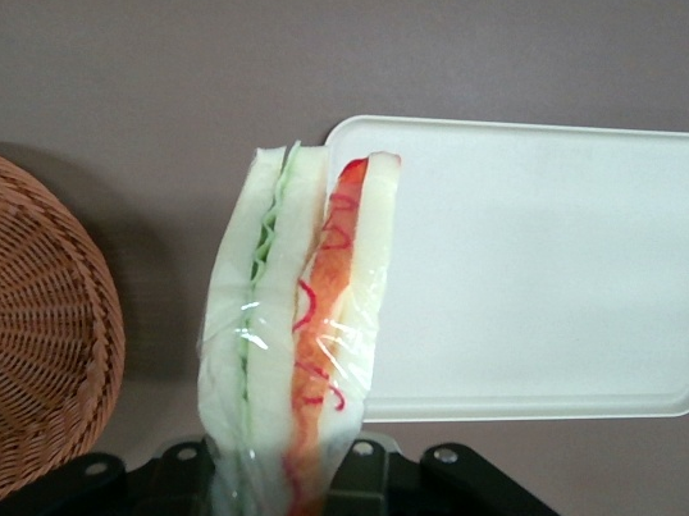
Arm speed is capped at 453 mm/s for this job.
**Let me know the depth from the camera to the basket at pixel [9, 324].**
Roughly 39.7 cm.

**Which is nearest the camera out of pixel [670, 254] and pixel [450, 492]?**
Pixel [450, 492].

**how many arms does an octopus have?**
An octopus has eight arms.

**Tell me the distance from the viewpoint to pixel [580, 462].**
Roughly 48.3 cm.

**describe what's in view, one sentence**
A gripper is at a clear-wrapped sandwich with green and red fillings, with a white tray to the right and a brown woven basket to the left on a grayish surface.

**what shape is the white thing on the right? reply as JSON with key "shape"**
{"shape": "rectangle with rounded corners"}

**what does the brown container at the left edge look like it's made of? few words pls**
Woven wicker or a similar material

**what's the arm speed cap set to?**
The arm speed is capped at 453 mm/s.

